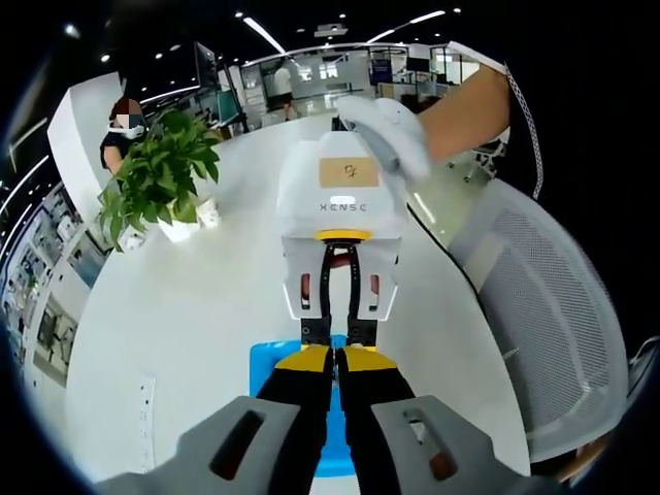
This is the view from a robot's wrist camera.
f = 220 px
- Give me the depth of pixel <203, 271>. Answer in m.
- 0.412 m
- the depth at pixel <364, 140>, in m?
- 0.095 m
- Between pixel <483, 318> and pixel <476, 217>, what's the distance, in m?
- 0.168 m
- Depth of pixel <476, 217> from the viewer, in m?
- 0.313 m
